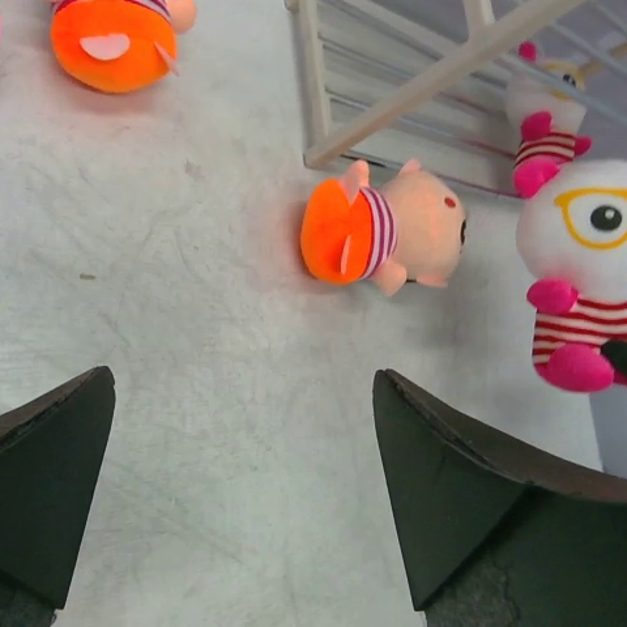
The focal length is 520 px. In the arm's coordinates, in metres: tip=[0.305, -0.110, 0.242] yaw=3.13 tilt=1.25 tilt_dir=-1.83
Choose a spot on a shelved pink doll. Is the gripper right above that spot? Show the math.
Shelved pink doll: pixel (597, 222)
Spot straight below the gripper: (46, 422)
Error right in the image ≈ 0.326 m
Error up in the image ≈ 0.155 m
Image right, in the arm's axes = (cos(yaw), sin(yaw)) = (cos(3.13), sin(3.13)) = (-1.000, 0.012)
Image up, in the arm's axes = (-sin(yaw), cos(yaw)) = (-0.012, -1.000)
Move = error right · image right + error up · image up = 0.326 · (-1.000, 0.012) + 0.155 · (-0.012, -1.000) = (-0.328, -0.151) m
Target = tip + move = (0.305, -0.110) + (-0.328, -0.151) = (-0.023, -0.261) m
Length of the move = √((-0.328)² + (-0.151)²) = 0.361 m
Lined up (within 0.02 m)? 0.361 ≥ 0.02, so no
